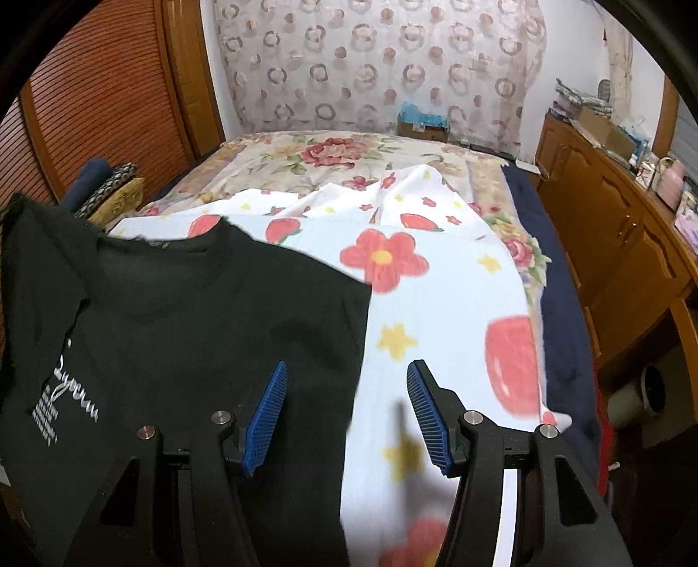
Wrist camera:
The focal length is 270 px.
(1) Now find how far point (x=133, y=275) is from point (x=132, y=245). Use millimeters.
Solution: 46 millimeters
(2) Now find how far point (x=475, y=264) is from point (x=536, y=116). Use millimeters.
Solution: 1934 millimeters
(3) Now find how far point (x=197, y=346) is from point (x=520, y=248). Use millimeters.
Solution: 673 millimeters
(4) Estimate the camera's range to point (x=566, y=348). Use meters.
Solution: 0.379 meters
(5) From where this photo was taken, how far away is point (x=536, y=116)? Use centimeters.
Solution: 115.1 centimeters
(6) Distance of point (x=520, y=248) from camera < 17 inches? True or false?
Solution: false
